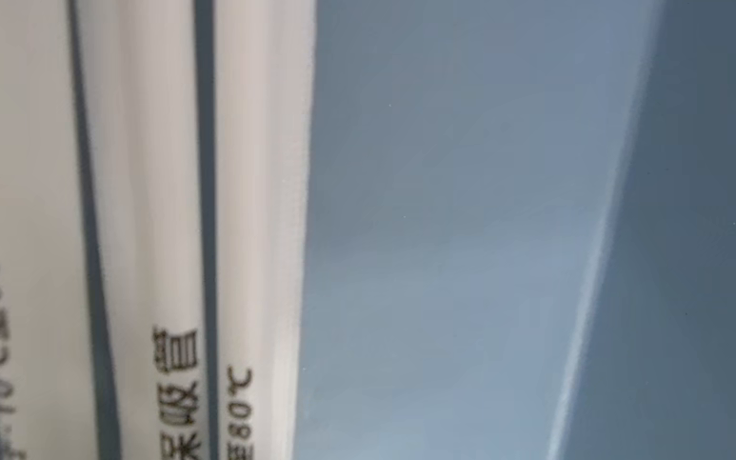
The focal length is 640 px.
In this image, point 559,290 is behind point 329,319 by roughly 20 millimeters.
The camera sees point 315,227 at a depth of 92 millimeters.
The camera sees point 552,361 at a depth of 125 millimeters.
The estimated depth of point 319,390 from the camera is 103 millimeters.
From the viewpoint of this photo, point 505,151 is 102 millimeters away.
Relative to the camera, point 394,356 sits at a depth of 108 millimeters.
